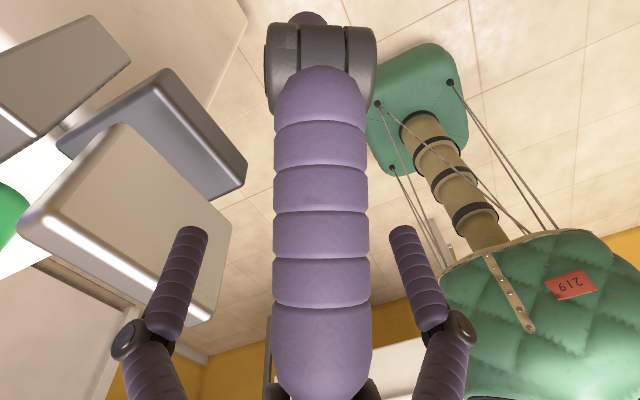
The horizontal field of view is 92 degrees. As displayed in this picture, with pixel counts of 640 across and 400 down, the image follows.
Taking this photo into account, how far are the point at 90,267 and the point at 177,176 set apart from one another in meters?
0.09

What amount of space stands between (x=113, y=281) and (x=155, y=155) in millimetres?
95

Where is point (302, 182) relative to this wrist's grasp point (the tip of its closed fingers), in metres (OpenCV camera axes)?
(0.005, 0.004, -0.091)

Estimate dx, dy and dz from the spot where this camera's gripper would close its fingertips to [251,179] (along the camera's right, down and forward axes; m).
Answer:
(-0.377, -0.109, 1.601)

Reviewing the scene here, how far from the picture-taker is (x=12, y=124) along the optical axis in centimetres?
15.7

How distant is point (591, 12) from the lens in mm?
1275

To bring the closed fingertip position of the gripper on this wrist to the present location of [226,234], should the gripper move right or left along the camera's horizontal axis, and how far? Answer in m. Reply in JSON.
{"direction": "left", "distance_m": 0.076}

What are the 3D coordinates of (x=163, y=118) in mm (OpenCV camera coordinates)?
(-150, -78, 297)

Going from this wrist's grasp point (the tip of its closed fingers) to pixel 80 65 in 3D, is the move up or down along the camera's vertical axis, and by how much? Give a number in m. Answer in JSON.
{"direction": "up", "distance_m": 0.084}

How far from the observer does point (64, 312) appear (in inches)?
82.04

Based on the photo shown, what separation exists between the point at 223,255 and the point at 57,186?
0.12 meters

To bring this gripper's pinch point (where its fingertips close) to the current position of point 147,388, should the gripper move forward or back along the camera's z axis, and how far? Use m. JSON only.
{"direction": "back", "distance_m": 0.043}

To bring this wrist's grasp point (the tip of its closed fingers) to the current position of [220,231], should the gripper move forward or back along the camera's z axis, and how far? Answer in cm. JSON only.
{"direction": "forward", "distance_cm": 13.9}

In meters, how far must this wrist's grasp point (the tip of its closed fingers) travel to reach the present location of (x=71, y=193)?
0.13

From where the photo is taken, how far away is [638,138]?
5.630 feet

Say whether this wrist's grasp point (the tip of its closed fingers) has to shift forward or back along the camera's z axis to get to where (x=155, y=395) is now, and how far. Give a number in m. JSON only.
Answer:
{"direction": "back", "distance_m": 0.045}

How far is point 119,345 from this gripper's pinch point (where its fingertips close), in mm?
85

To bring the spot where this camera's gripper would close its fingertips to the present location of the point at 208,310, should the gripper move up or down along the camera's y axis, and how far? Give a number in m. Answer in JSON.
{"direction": "down", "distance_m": 0.085}

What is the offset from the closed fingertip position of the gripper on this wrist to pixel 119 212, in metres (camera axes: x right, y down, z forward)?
(-0.112, 0.013, 0.053)

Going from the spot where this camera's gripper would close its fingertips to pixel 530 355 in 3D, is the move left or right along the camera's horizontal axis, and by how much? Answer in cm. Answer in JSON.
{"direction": "right", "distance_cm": 36.5}
